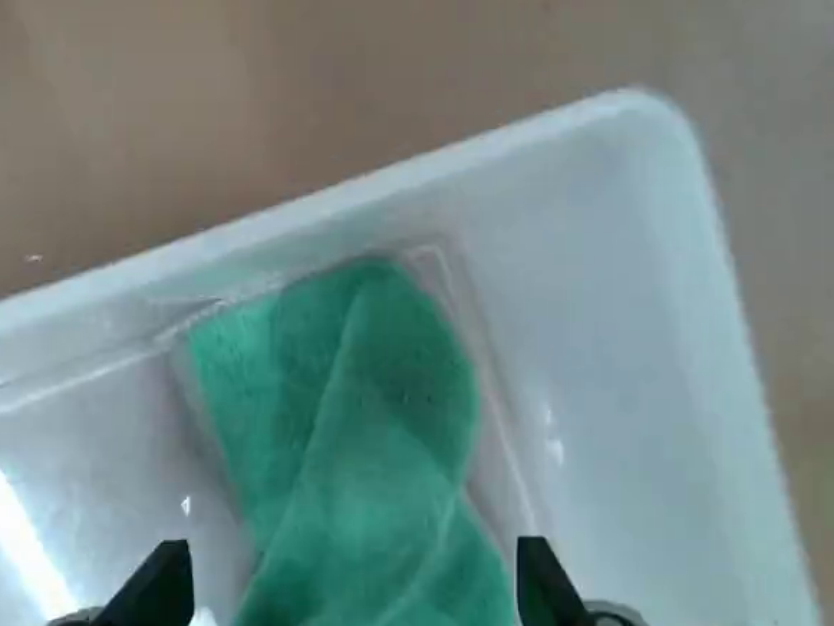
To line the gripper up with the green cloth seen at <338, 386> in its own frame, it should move 8 millimeters to the left and 40 millimeters up.
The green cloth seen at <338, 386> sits 46 millimeters from the gripper's fingertips.
